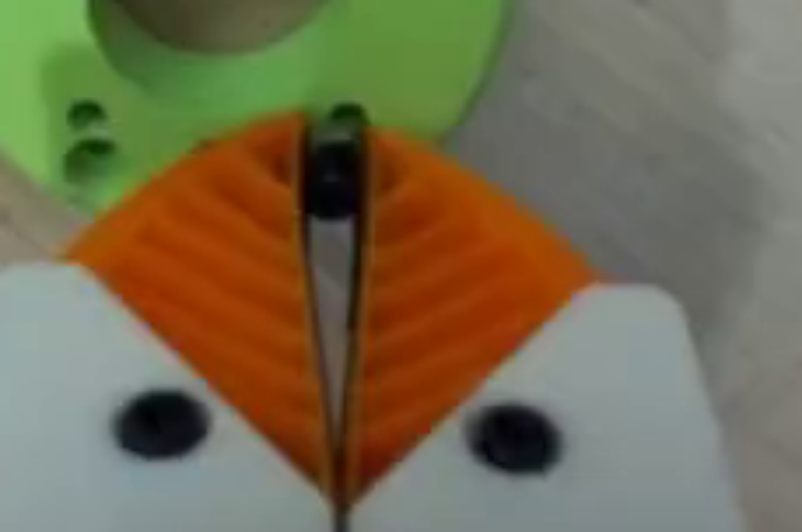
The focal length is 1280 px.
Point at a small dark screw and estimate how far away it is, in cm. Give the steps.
Position in the image: (162, 425)
Edge pixels: (113, 425), (208, 425)
Span in pixels = 208 - 113 = 95 px
Physical span: about 1.1 cm
Depth = focal length * physical span / span in pixels = 1280 * 1.1 / 95 = 14.8 cm
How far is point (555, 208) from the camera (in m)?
0.231
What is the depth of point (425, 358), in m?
0.154
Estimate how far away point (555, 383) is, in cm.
14.4
